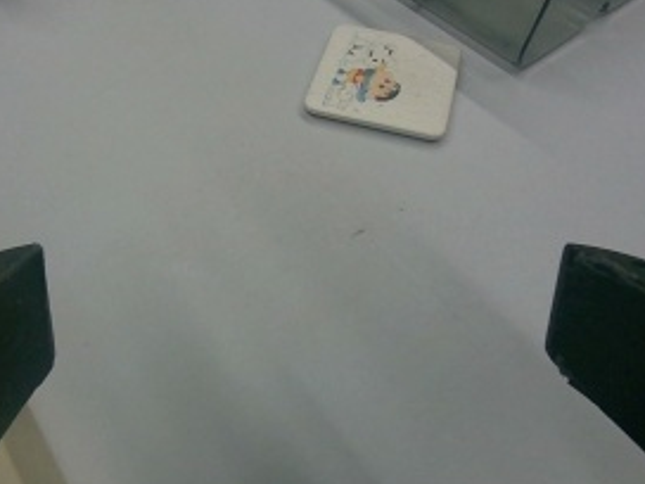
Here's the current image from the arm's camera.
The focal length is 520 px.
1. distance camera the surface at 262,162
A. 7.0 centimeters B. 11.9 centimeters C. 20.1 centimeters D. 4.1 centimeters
C. 20.1 centimeters
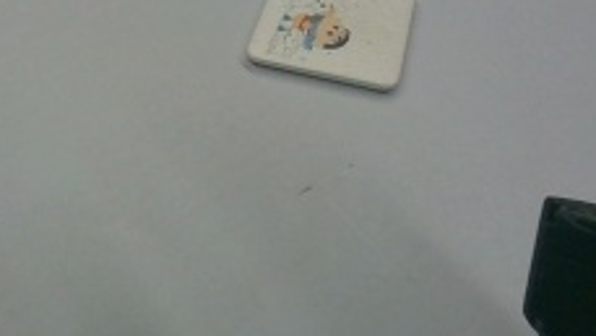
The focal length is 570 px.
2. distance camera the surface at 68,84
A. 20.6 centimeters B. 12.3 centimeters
A. 20.6 centimeters
